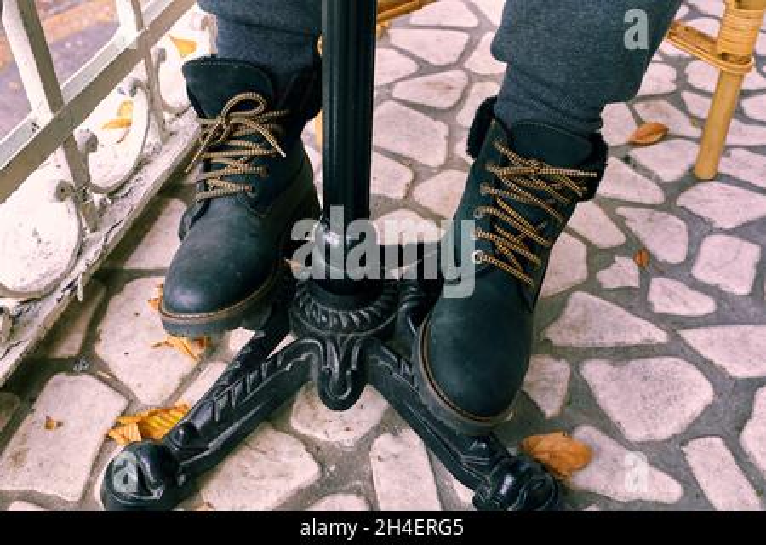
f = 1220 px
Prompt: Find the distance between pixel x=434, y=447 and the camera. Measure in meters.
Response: 1.152 m

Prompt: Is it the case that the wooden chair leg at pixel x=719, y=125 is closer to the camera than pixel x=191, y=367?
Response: no

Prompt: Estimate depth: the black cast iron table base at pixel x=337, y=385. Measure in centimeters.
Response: 115.5 cm

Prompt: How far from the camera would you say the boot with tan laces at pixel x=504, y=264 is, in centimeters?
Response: 114.3 cm

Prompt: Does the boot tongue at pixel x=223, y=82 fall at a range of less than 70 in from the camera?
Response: yes

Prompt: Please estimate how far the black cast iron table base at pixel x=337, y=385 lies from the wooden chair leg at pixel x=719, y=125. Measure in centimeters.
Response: 64.6 cm

